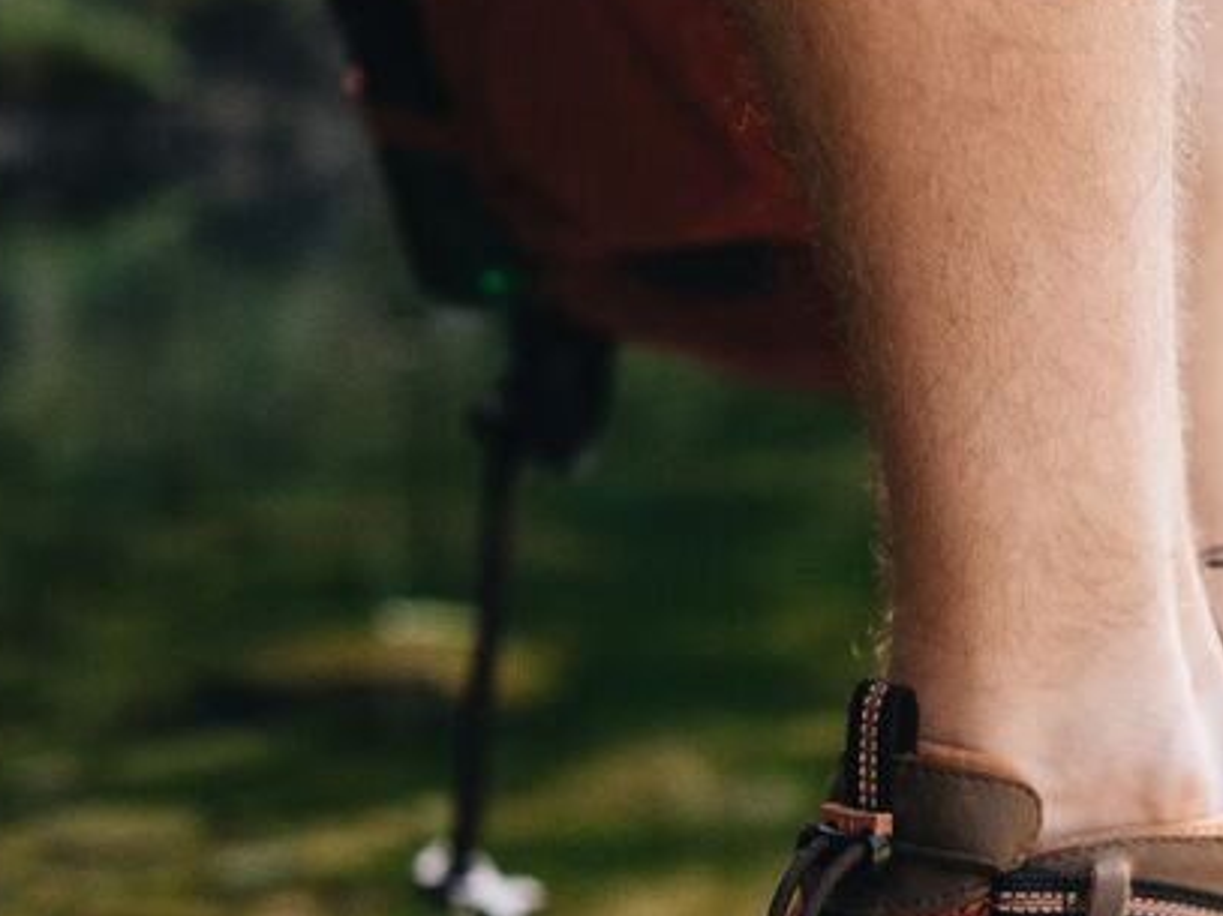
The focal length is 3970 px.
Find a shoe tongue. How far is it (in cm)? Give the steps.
Position in the image: (930, 788)
Edge pixels: (848, 731), (1026, 857)
Apparent span = √((1026 − 848)² + (857 − 731)²) = 218 px
Physical span ≈ 4.8 cm
Depth = focal length × physical span / apparent span = 3970 × 4.8 / 218 = 87.4 cm
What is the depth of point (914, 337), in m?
0.858
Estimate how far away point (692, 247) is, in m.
1.108
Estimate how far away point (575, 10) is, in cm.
106.0
